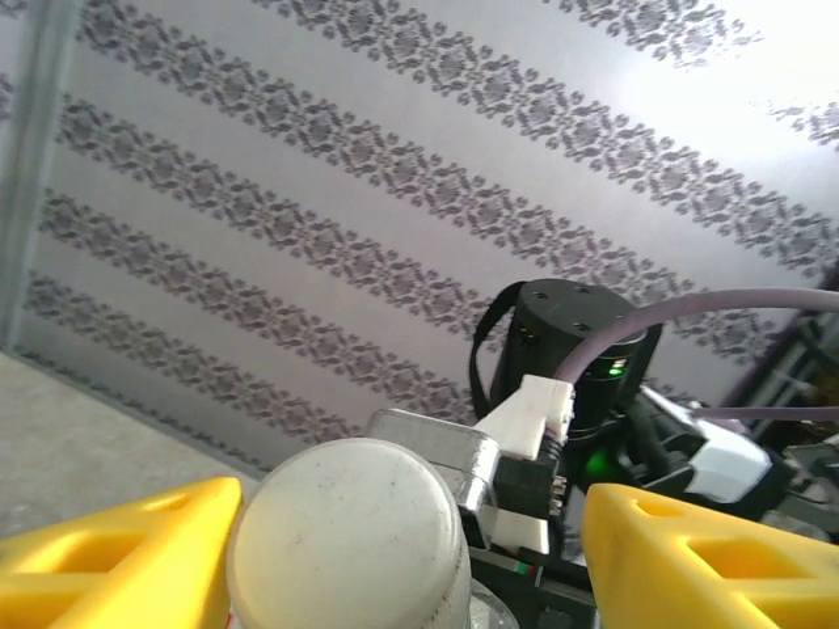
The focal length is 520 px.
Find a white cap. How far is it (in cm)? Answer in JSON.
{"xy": [348, 540], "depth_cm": 8.2}
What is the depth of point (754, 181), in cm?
60.5
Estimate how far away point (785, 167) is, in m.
0.596
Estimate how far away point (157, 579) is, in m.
0.063
